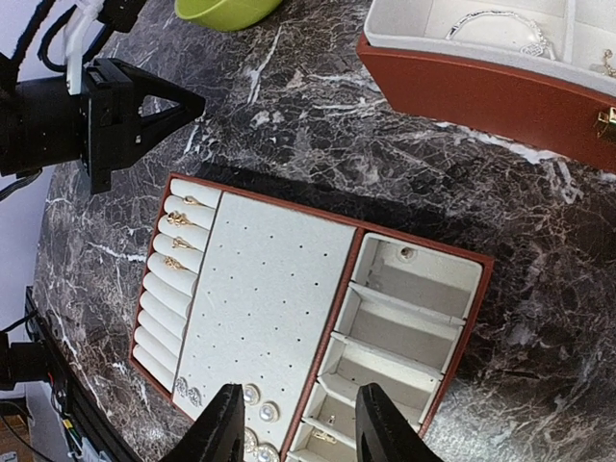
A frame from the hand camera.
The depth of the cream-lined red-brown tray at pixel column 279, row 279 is 0.165 metres.
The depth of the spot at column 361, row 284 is 0.151 metres.
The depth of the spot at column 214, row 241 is 0.192 metres.
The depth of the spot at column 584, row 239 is 0.110 metres.
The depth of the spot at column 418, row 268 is 0.148 metres.
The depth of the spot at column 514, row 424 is 0.113 metres.
